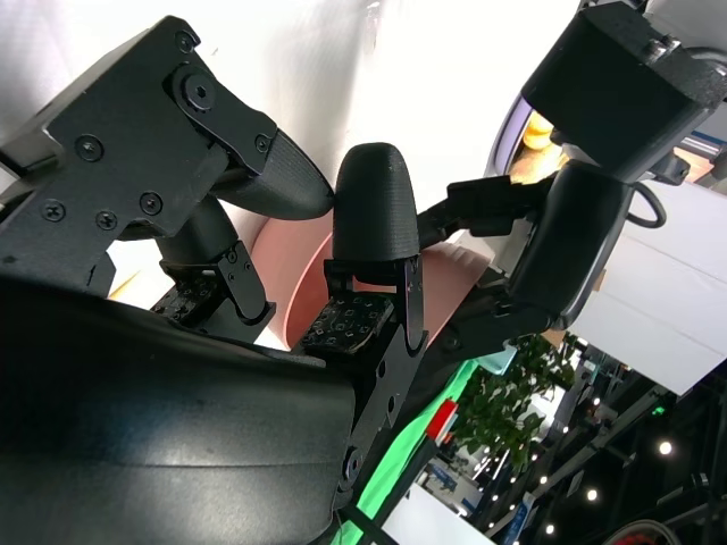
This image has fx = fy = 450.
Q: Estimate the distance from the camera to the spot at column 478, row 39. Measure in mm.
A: 433 millimeters
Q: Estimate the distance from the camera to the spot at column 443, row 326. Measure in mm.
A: 276 millimeters
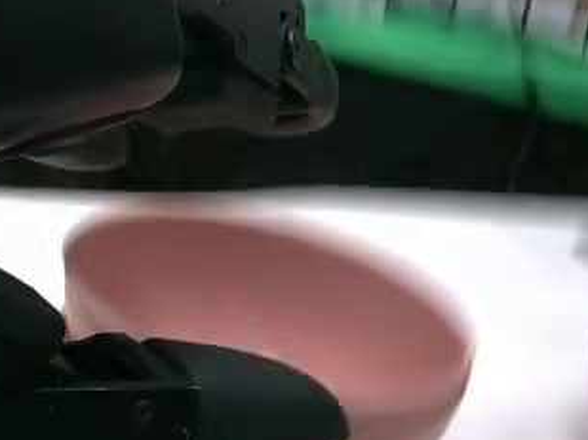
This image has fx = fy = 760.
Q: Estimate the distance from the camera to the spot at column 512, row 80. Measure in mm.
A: 953 millimeters
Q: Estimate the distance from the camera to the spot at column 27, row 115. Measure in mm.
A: 74 millimeters
